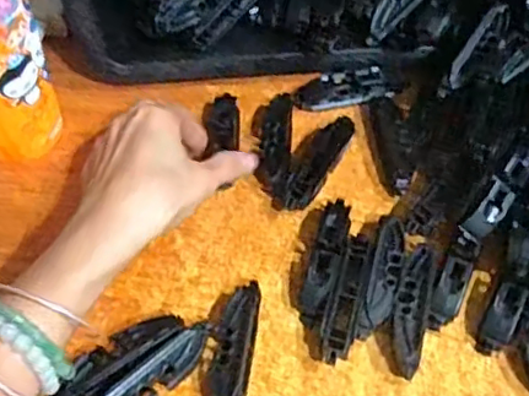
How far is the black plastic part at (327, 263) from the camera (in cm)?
41.5
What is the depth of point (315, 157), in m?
0.45
